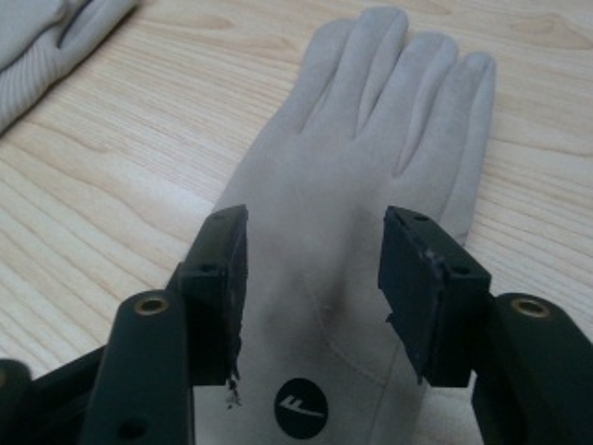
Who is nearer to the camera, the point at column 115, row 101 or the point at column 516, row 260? The point at column 516, row 260
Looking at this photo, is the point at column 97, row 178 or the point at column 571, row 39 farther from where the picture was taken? The point at column 571, row 39
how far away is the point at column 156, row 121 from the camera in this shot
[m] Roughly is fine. 0.18 meters
